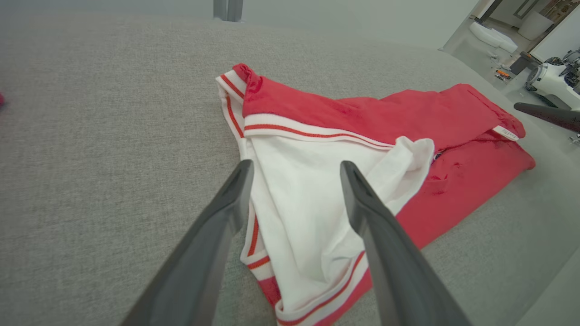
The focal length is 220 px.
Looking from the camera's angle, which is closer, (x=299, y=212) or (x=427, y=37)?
(x=299, y=212)

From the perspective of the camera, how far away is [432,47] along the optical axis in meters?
1.000

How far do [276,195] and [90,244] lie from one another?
0.379 feet

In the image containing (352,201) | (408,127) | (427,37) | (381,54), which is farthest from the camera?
(427,37)

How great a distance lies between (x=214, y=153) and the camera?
180mm

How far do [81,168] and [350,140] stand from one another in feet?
0.678

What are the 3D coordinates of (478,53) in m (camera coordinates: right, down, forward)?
(1.930, -1.042, 2.169)

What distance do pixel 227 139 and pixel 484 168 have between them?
0.301 m

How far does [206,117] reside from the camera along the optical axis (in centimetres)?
19.8

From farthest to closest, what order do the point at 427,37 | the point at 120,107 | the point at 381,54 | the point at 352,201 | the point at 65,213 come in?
the point at 427,37
the point at 381,54
the point at 120,107
the point at 65,213
the point at 352,201

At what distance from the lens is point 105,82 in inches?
7.58

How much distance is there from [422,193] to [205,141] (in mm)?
203

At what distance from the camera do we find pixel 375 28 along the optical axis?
80.5 cm

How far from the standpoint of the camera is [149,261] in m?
0.129

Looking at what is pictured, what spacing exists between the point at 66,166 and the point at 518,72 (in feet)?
10.406

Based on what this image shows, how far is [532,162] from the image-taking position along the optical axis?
309 millimetres

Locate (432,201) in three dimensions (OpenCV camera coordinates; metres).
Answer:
(0.137, 0.045, 0.208)

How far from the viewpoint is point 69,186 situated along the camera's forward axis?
13.8 cm

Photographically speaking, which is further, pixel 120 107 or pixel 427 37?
pixel 427 37

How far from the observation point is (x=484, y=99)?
349mm

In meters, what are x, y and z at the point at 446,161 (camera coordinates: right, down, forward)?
(0.172, 0.007, 0.238)

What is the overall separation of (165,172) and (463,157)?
0.310 m

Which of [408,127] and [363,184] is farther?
[408,127]
